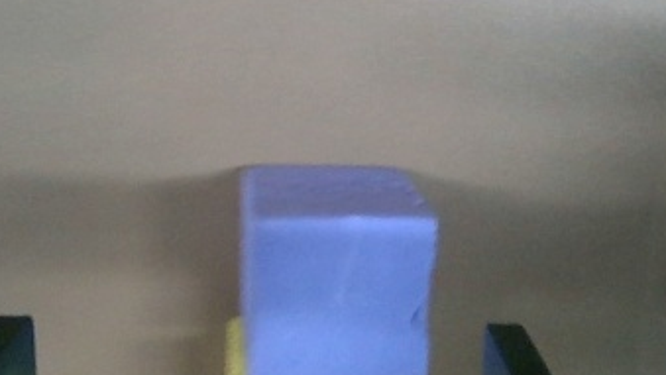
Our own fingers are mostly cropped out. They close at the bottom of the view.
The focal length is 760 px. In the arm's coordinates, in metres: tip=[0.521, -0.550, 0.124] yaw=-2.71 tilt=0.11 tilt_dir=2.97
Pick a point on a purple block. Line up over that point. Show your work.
Purple block: pixel (338, 238)
Going straight down, the gripper lands at: (253, 244)
Offset right in the picture ~ 0.026 m
Offset up in the picture ~ 0.000 m
Picture right, in the arm's axes = (cos(yaw), sin(yaw)) = (cos(-2.71), sin(-2.71)) = (-0.908, -0.418)
Picture up, in the arm's axes = (-sin(yaw), cos(yaw)) = (0.418, -0.908)
Move = offset right * picture right + offset up * picture up = 0.026 * (-0.908, -0.418) + 0.000 * (0.418, -0.908) = (-0.024, -0.011) m
New position = tip + move = (0.521, -0.550) + (-0.024, -0.011) = (0.497, -0.561) m
Distance to move = sqrt((-0.024)**2 + (-0.011)**2) = 0.026 m
Already lined up (within 0.02 m)? 0.026 >= 0.02, so no
